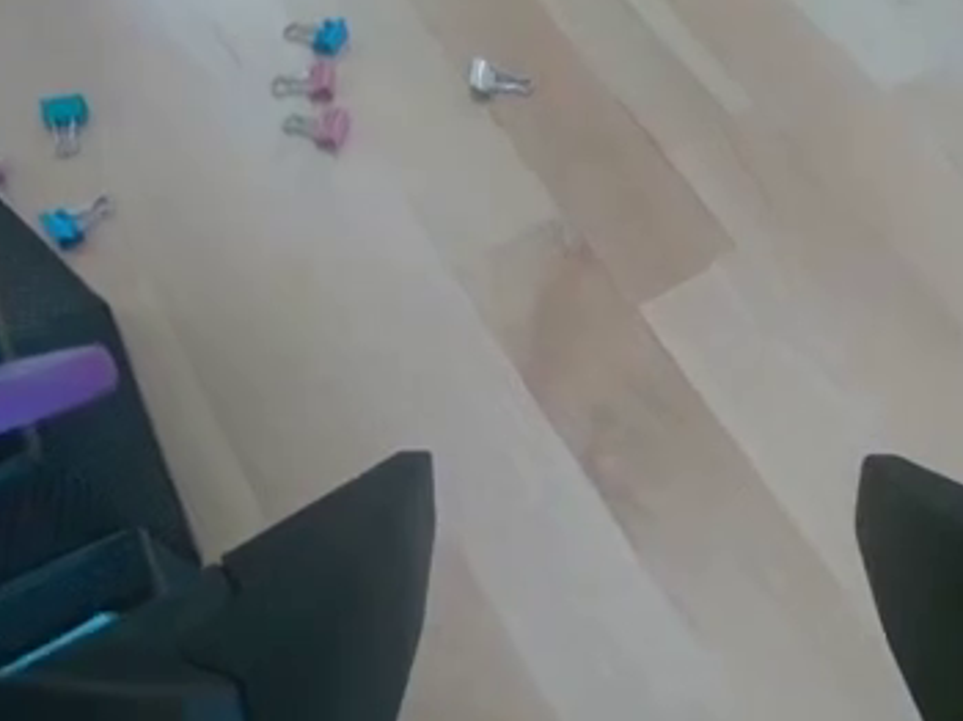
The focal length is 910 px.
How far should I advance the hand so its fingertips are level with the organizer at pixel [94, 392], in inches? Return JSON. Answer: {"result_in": 2.1}
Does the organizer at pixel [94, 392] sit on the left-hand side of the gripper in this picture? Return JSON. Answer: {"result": true}
